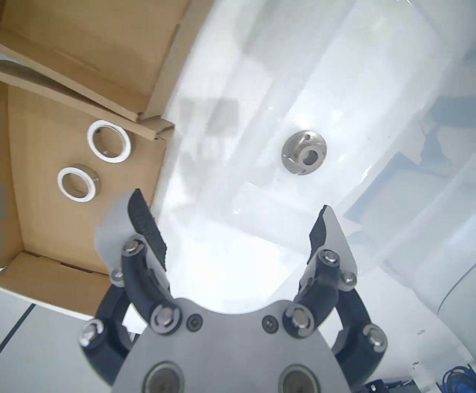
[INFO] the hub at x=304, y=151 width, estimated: 6 cm.
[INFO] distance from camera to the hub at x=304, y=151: 21 cm.
